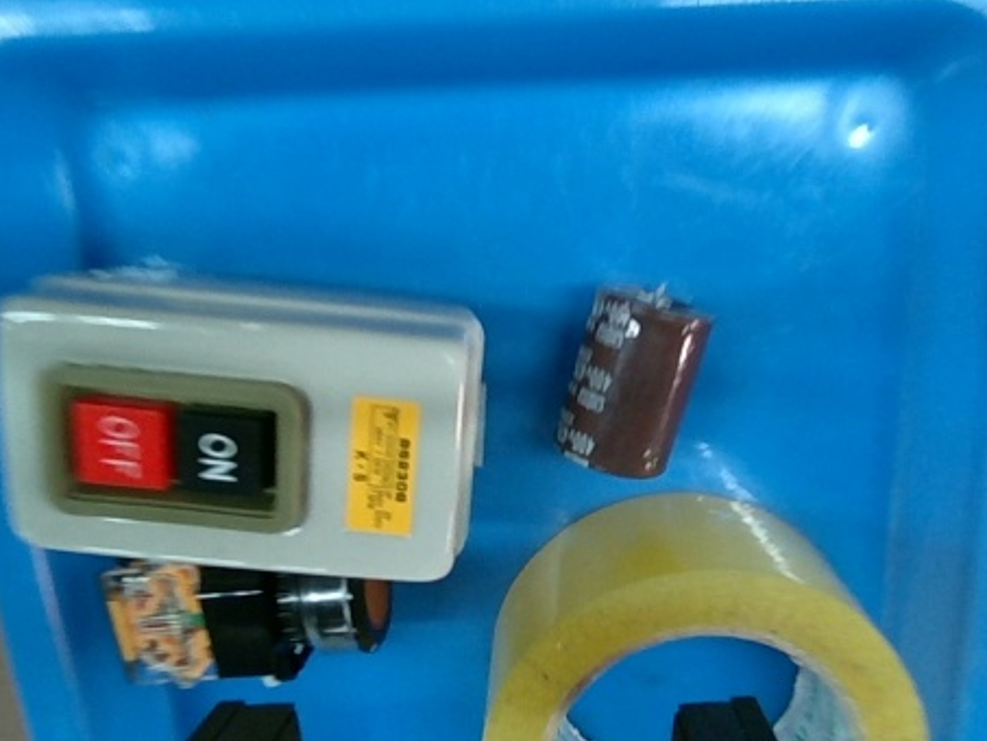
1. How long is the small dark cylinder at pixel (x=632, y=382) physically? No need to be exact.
5cm
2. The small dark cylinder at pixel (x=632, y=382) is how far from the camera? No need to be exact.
20cm
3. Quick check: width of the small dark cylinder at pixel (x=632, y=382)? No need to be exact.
3cm
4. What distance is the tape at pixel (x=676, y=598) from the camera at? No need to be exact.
20cm
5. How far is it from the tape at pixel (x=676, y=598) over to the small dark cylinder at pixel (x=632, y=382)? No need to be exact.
5cm
